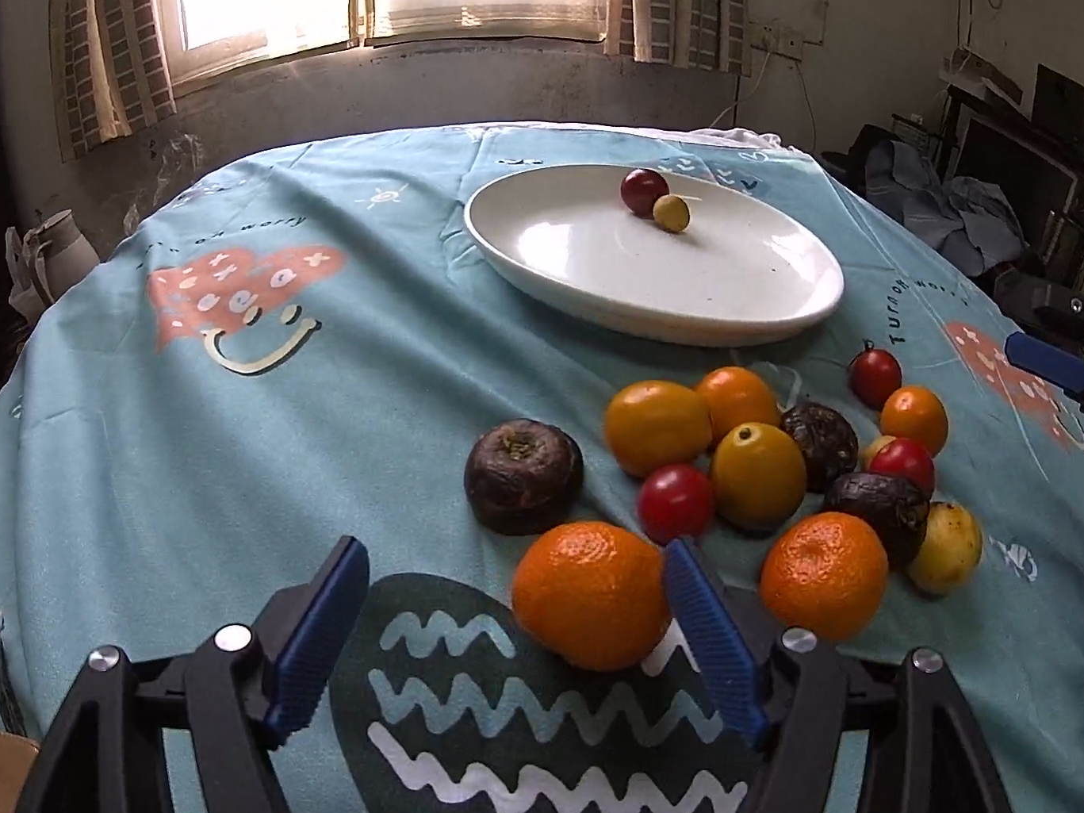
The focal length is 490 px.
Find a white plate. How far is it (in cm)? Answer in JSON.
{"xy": [743, 277], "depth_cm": 29.8}
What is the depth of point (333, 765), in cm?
10.8
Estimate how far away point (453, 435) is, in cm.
20.2
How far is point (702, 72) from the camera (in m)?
0.925
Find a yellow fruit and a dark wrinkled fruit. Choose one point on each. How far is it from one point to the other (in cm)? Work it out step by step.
Yellow fruit: pixel (756, 466), depth ≈ 15.1 cm
Dark wrinkled fruit: pixel (522, 473), depth ≈ 16.5 cm
Difference across the image ≈ 8.0 cm
Depth difference = 16.5 - 15.1 = 1.4 cm
Distance = √(difference across the image² + depth difference²) = √(8.0² + 1.4²) = 8.1 cm
